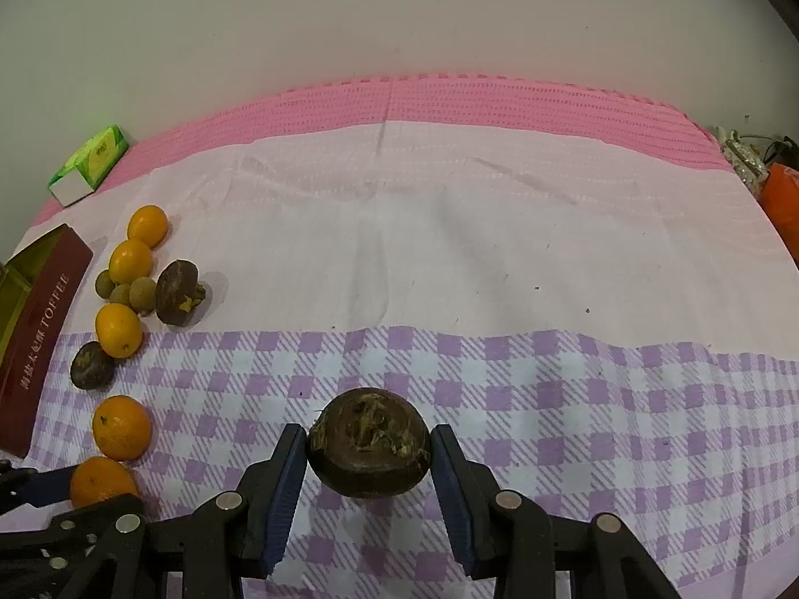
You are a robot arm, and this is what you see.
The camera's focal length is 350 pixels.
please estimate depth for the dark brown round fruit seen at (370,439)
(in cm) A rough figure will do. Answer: Somewhere near 10 cm.
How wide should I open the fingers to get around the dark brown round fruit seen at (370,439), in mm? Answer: Roughly 37 mm.
